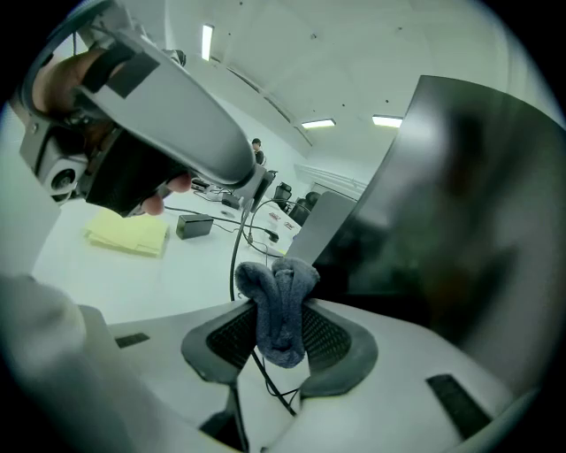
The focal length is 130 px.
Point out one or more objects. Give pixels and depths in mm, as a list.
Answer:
- bunched dark-blue fleece cloth (281, 312): 88 mm

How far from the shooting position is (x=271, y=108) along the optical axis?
3.554 metres

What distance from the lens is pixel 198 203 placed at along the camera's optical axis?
1.641ft

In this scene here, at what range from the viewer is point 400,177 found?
0.301 ft

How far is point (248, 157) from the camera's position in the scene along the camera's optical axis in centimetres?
6.2

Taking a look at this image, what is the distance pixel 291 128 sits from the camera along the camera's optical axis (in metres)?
4.230

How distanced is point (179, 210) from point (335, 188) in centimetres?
443.2

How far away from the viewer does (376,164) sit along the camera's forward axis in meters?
2.787

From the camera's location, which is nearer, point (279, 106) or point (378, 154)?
point (378, 154)

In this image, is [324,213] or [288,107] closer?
[324,213]

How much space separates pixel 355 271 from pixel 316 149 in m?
5.579

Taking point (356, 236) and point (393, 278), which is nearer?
point (393, 278)

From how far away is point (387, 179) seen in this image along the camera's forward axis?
0.101 meters

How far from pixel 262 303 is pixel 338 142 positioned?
486.4cm

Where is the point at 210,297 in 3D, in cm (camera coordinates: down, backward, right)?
(11.8, -20.1, -12.6)

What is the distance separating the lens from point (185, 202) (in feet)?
1.475

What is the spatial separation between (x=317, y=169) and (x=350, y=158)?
1086mm

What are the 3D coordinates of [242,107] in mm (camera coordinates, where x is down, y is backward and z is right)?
(-3785, -3178, -1235)
